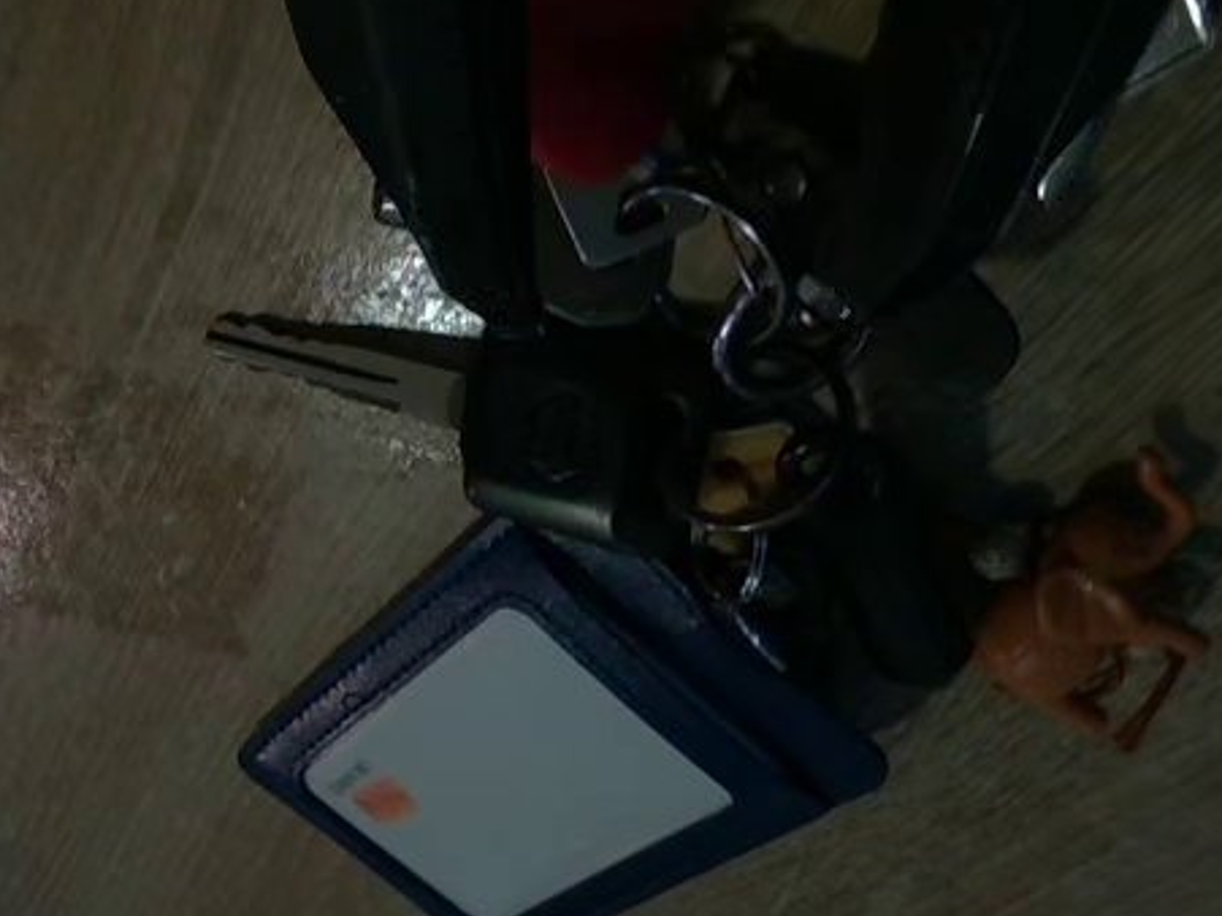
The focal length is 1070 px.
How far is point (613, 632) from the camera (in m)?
0.15
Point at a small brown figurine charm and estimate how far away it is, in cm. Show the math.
Location: (1058, 635)
Edges: (1043, 708), (1186, 500)
Size in the image = √((1186 - 1043)² + (708 - 500)²) = 252 px
True size ≈ 3.3 cm
Distance from the camera = focal length × true size / size in the image = 1070 × 3.3 / 252 = 14.0 cm
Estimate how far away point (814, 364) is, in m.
0.13
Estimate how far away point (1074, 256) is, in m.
0.12
